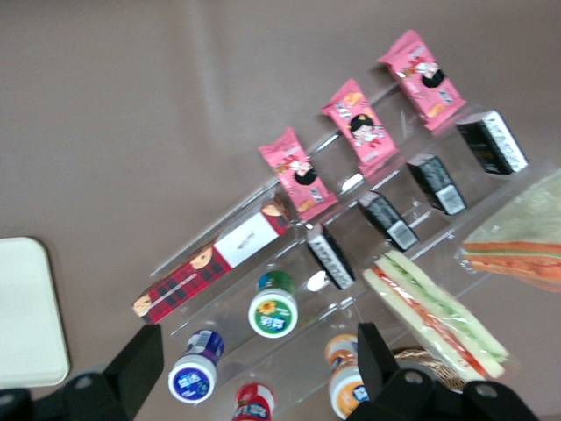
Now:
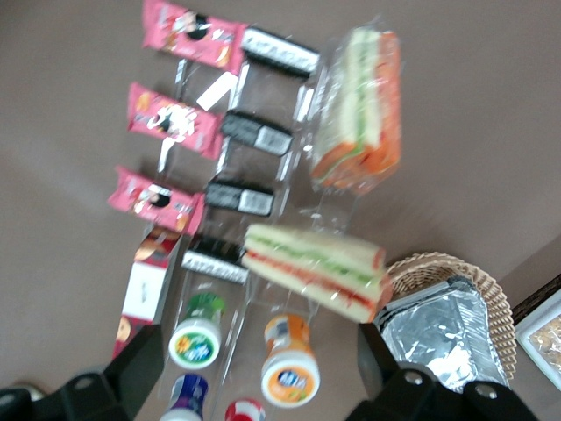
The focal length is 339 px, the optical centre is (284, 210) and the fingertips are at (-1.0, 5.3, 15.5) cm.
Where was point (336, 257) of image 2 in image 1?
[470, 321]
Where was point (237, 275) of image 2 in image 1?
[344, 280]
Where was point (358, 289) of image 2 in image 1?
[479, 358]
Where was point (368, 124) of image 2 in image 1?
out of view
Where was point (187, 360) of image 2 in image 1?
[258, 322]
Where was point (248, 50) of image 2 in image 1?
[484, 125]
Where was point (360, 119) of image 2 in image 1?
out of view
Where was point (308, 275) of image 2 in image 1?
[431, 320]
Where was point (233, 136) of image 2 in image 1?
[424, 176]
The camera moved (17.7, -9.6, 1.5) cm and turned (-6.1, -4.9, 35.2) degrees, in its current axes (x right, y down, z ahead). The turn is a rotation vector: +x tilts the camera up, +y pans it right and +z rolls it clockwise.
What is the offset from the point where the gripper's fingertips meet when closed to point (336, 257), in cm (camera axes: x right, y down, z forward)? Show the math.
Match in image 1: (470, 321)
Lens distortion: small
Corrected for the turn = (470, 321) rotated by (6.1, 4.9, -35.2) degrees = (527, 149)
Disparity in x = 527 - 336 = 191 px
Pixels from centre = 527 - 284 = 243 px
Depth = (focal length * move right - pixels from centre * move ahead) / disparity = (339 * 17.7 - 243 * 1.5) / 191 = (6000.3 - 364.5) / 191 = 5635.8 / 191 = 29.5 cm
Right of the camera = (x - centre x) * depth / focal length = (336 - 284) * 29.5 / 339 = 4.5 cm
Down from the camera = (y - centre y) * depth / focal length = (257 - 210) * 29.5 / 339 = 4.1 cm
Offset = (right, down, depth) - fingertips = (4.5, 4.1, 29.5) - (-1.0, 5.3, 15.5) = (5.5, -1.2, 14.0) cm
Between the fingers? no
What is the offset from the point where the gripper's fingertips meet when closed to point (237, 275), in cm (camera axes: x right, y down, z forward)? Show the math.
Match in image 1: (344, 280)
Lens distortion: small
Corrected for the turn = (344, 280) rotated by (6.1, 4.9, -35.2) degrees = (391, 190)
Disparity in x = 391 - 237 = 154 px
Pixels from centre = 391 - 284 = 107 px
Depth = (focal length * move right - pixels from centre * move ahead) / disparity = (339 * 17.7 - 107 * 1.5) / 154 = (6000.3 - 160.5) / 154 = 5839.8 / 154 = 37.9 cm
Right of the camera = (x - centre x) * depth / focal length = (237 - 284) * 37.9 / 339 = -5.3 cm
Down from the camera = (y - centre y) * depth / focal length = (275 - 210) * 37.9 / 339 = 7.3 cm
Offset = (right, down, depth) - fingertips = (-5.3, 7.3, 37.9) - (-1.0, 5.3, 15.5) = (-4.3, 2.0, 22.4) cm
Between the fingers? no
